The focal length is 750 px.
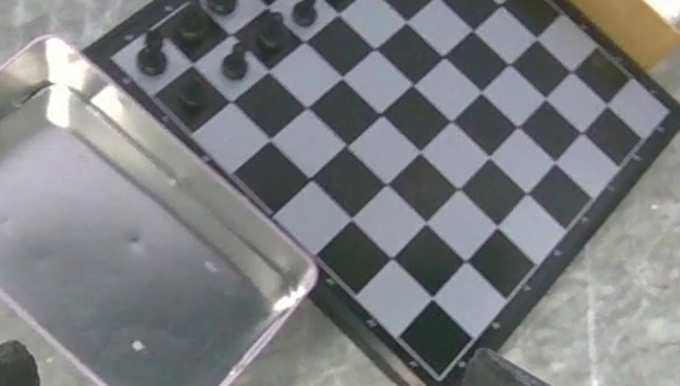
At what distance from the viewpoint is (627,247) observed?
48.9cm

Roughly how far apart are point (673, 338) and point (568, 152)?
0.133 metres

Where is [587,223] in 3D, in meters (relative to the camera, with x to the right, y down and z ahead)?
(0.150, 0.019, 0.468)

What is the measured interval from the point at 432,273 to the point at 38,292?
21.5 cm

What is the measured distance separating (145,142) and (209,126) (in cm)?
4.4

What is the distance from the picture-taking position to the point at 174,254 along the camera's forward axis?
40.0 centimetres

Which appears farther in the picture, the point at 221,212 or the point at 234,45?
the point at 234,45

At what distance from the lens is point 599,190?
47.9cm

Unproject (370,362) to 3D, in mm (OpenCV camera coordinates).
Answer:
(17, 95, 411)

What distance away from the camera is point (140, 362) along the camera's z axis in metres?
0.373

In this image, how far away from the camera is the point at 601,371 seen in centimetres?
44.9

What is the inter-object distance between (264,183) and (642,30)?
278 mm

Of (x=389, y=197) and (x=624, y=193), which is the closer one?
(x=389, y=197)

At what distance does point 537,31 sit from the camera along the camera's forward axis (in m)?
0.515

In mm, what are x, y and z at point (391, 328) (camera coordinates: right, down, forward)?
(28, 74, 405)

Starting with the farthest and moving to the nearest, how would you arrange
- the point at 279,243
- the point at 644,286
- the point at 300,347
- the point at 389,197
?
the point at 644,286 > the point at 389,197 > the point at 300,347 > the point at 279,243

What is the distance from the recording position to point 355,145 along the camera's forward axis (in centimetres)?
44.2

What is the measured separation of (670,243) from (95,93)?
0.370 meters

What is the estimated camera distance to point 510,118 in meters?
0.481

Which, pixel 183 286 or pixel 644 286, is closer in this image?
pixel 183 286

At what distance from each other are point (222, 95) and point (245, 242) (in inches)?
3.49

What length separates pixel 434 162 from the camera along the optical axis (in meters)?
0.453

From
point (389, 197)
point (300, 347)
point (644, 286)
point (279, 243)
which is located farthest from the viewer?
point (644, 286)
